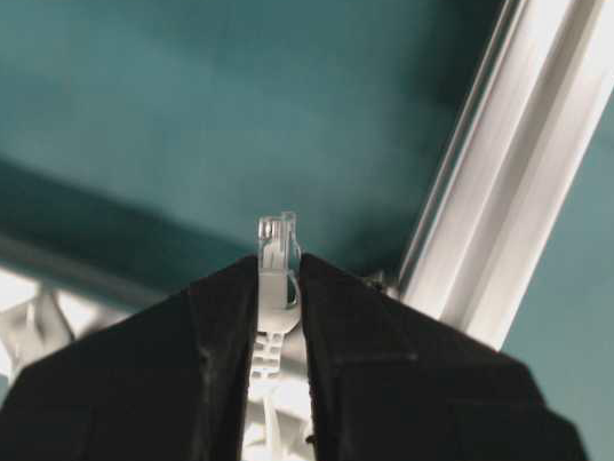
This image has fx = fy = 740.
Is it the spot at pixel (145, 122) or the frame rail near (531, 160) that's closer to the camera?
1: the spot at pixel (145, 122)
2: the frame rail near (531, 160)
2
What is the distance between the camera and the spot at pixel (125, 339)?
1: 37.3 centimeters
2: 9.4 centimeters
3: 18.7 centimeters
2
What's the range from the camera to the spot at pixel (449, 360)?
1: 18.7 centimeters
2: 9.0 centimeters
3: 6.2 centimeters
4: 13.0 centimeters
2
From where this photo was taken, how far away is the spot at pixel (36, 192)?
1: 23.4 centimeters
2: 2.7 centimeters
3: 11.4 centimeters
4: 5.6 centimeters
1
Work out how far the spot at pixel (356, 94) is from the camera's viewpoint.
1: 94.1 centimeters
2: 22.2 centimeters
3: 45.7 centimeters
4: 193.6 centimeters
2
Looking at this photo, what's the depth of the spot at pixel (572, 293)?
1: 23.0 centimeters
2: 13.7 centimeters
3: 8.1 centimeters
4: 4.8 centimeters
1
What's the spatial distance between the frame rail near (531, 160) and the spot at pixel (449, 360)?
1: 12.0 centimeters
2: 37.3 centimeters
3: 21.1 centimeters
1
